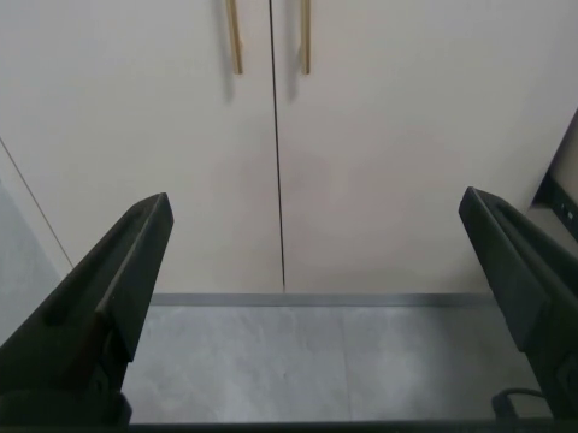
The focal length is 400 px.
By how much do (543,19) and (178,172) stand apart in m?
0.511

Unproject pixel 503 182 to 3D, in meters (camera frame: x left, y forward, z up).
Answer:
(-0.336, 0.609, 0.054)

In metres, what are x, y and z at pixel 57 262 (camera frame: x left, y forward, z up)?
(0.434, 0.726, -0.086)

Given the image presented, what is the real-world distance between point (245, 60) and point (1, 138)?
1.210 feet

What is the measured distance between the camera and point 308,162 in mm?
584

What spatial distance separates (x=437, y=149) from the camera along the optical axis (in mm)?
568

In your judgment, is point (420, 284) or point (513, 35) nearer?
point (513, 35)

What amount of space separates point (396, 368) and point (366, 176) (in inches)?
17.22

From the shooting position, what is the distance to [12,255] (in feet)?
2.060

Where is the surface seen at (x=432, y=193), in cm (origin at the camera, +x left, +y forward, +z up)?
(-22.9, 62.4, 3.8)

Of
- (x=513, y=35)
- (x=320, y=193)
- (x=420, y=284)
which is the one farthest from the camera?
(x=420, y=284)

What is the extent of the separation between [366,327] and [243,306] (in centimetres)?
28.5

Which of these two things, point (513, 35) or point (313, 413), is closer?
point (513, 35)

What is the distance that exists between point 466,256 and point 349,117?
37.9 cm

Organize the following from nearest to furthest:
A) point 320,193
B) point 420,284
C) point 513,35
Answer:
point 513,35 < point 320,193 < point 420,284

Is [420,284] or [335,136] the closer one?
[335,136]

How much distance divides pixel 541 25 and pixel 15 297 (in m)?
0.843

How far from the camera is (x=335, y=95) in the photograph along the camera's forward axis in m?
0.512

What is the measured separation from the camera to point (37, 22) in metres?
0.450

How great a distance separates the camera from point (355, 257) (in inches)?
28.83

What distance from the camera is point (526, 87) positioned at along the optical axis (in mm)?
505

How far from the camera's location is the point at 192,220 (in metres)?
0.663

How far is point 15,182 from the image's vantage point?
60.0 cm
